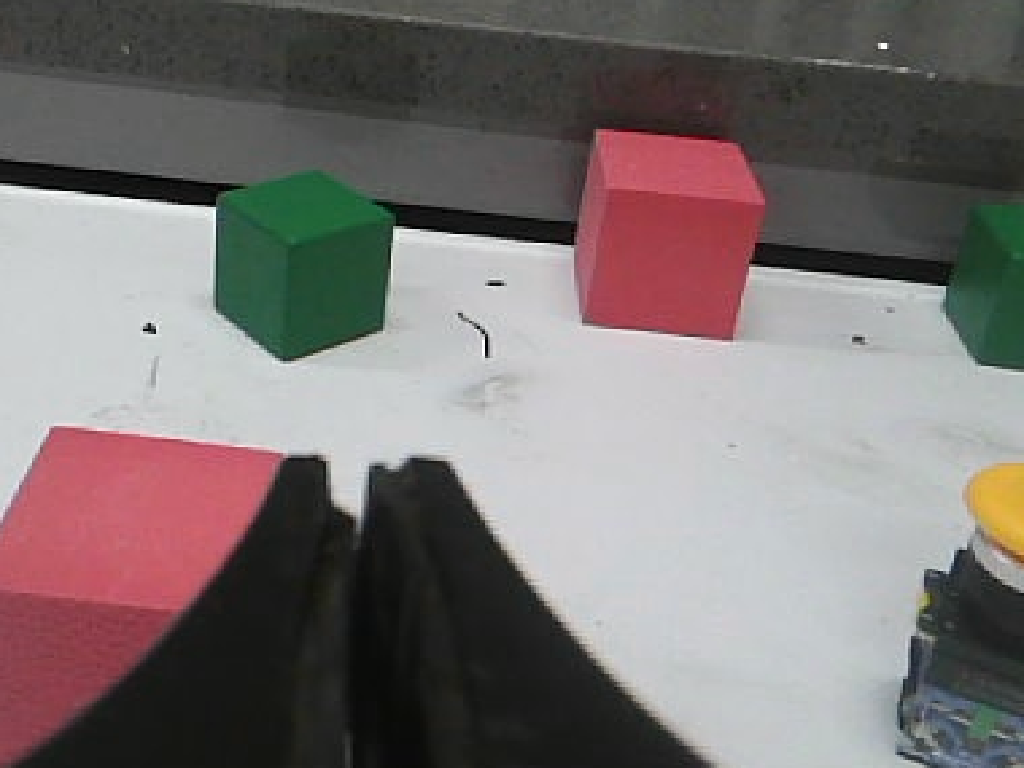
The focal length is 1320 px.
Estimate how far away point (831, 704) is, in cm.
34.9
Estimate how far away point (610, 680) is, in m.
0.083
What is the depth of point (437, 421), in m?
0.451
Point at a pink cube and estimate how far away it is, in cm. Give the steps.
Pixel: (675, 206)
Edges: (659, 331), (679, 138)
Span in the image = sqrt((679 - 659)^2 + (331 - 138)^2) = 194 px
True span: about 7.9 cm
Distance = focal length * true span / span in the image = 1320 * 7.9 / 194 = 53.8 cm
